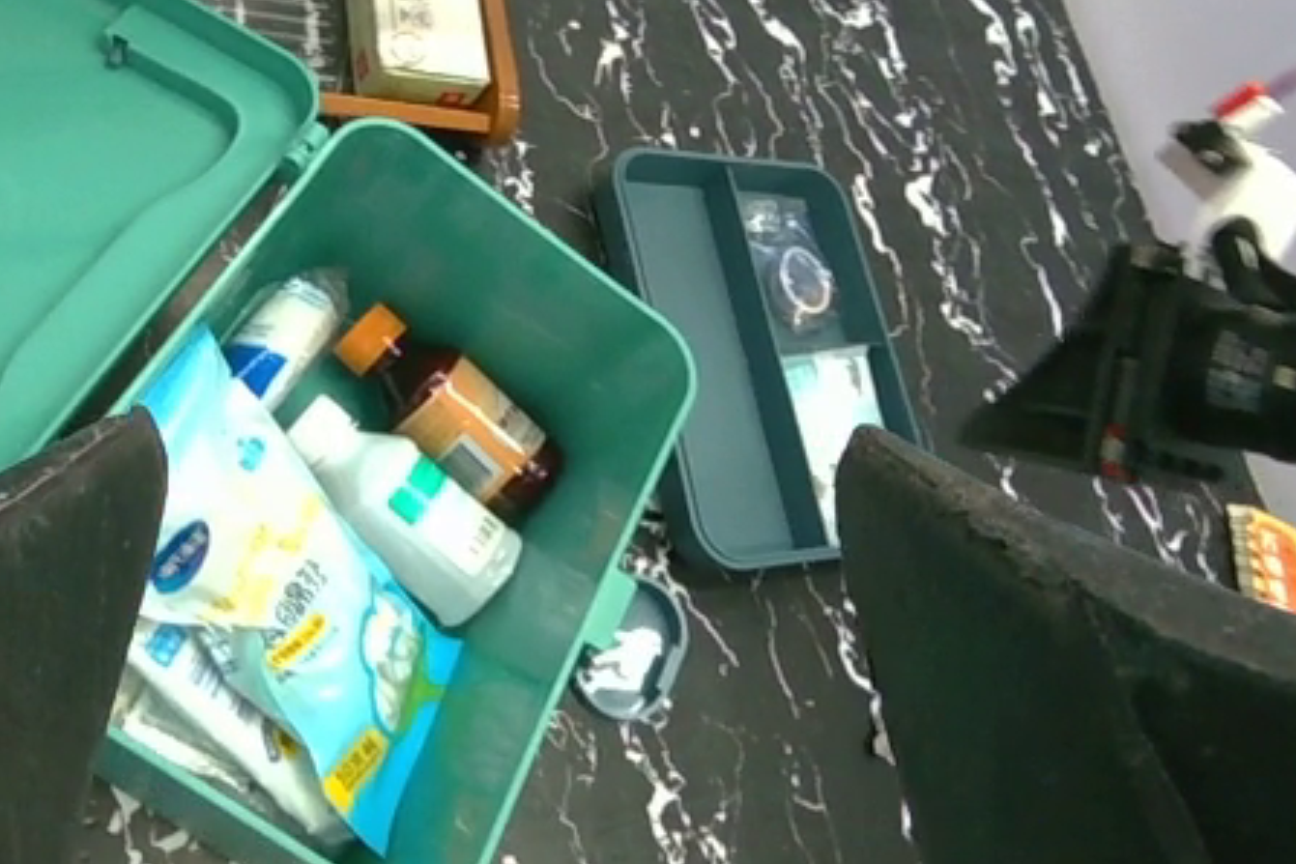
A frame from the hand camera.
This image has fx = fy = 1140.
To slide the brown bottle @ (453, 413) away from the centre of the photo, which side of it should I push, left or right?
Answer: Right
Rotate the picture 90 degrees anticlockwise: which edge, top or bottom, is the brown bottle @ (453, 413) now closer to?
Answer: Bottom
